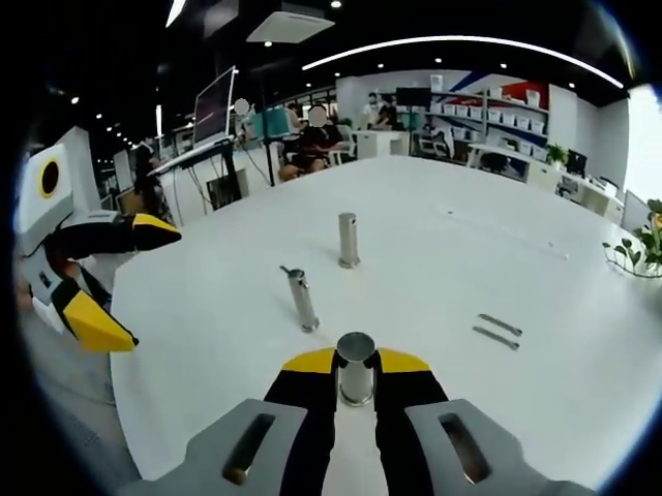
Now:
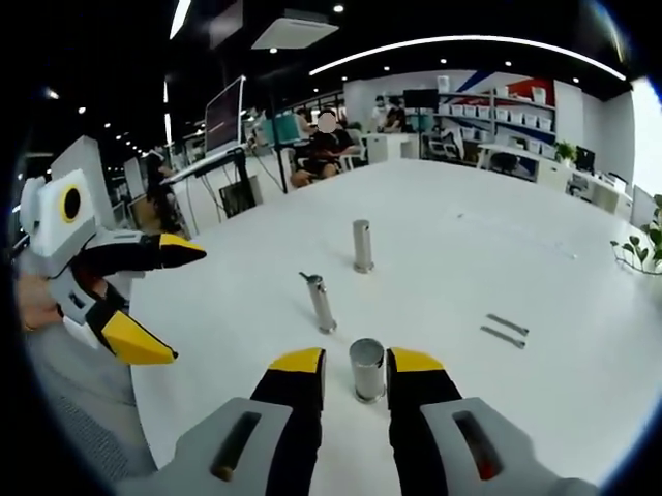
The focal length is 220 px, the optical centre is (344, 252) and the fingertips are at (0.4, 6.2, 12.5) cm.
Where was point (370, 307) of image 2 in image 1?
[355, 304]
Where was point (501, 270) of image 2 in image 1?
[492, 269]
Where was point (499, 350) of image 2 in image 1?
[491, 350]
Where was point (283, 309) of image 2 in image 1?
[263, 305]
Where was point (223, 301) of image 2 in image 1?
[203, 294]
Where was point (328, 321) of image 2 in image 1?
[310, 319]
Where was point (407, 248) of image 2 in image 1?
[394, 244]
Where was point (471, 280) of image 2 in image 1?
[461, 278]
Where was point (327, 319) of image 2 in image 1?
[309, 317]
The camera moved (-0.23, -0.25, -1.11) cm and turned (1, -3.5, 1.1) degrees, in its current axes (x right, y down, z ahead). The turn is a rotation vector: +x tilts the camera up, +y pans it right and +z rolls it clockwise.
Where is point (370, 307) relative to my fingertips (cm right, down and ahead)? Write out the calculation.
Match in image 1: (355, 304)
Lens distortion: small
With the camera's turn undone = (355, 304) rotated by (-1, 3.5, -1.1) degrees = (370, 308)
Shift in y = 308 − 307 = 1 px, too small to triangulate
Estimated depth ≈ 22.5 cm
Right of the camera ≈ 2.8 cm
Down from the camera ≈ 5.8 cm
Offset = (right, down, depth) − fingertips = (2.8, 5.8, 22.5) − (0.4, 6.2, 12.5) = (2.4, -0.4, 10.0) cm
Between the fingers? no
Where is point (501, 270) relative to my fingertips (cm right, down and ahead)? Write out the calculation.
Match in image 1: (492, 269)
Lens distortion: too large to triangulate
Estimated depth ≈ 24.2 cm
Right of the camera ≈ 21.2 cm
Down from the camera ≈ 2.5 cm
Offset = (right, down, depth) − fingertips = (21.2, 2.5, 24.2) − (0.4, 6.2, 12.5) = (20.8, -3.7, 11.7) cm
Between the fingers? no
